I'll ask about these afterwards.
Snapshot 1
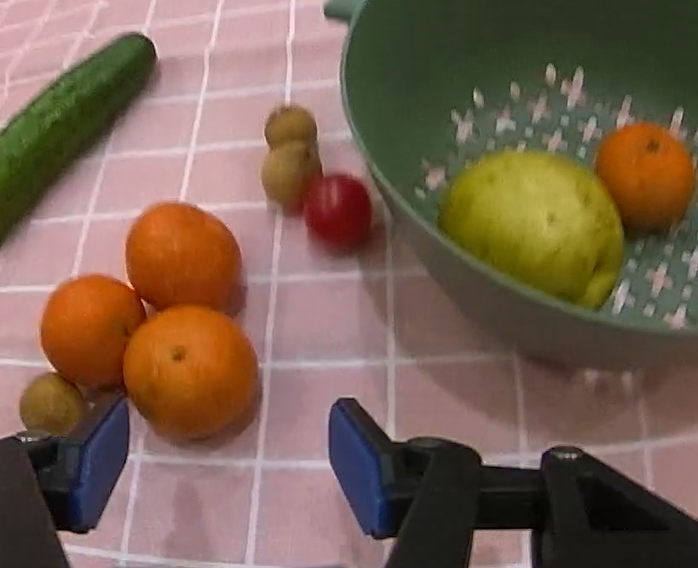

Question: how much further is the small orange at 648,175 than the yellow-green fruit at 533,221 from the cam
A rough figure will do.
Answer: 38 mm

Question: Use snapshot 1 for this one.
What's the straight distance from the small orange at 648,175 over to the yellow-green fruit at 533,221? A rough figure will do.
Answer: 76 mm

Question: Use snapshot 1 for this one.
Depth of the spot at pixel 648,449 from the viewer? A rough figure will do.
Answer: 213 mm

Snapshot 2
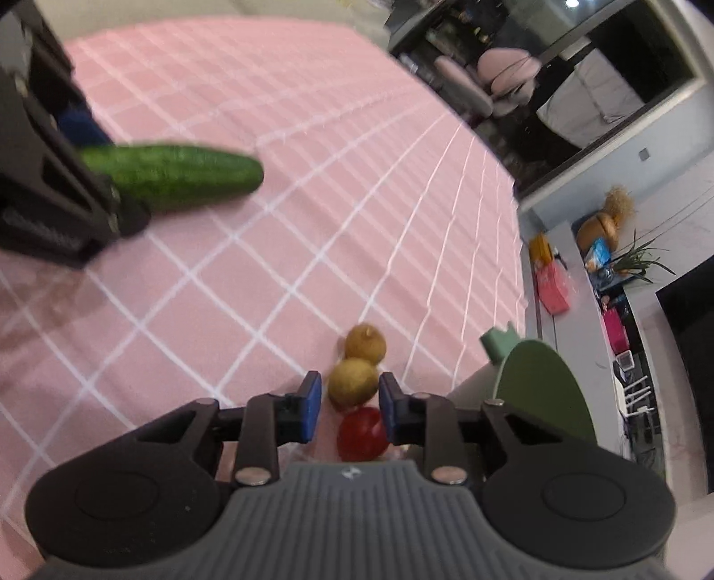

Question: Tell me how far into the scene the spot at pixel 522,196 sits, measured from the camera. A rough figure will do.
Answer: 2669 mm

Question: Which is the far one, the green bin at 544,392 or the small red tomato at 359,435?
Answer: The green bin

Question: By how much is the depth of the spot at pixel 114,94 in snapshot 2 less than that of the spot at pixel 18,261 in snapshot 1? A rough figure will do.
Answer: 117 mm

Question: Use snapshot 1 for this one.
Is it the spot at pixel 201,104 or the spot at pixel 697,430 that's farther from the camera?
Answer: The spot at pixel 201,104

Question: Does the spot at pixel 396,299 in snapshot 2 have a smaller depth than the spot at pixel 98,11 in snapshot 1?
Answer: Yep

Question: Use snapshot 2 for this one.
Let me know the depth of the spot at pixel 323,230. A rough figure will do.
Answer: 238 mm

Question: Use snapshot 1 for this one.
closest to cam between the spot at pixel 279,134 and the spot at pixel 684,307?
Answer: The spot at pixel 684,307

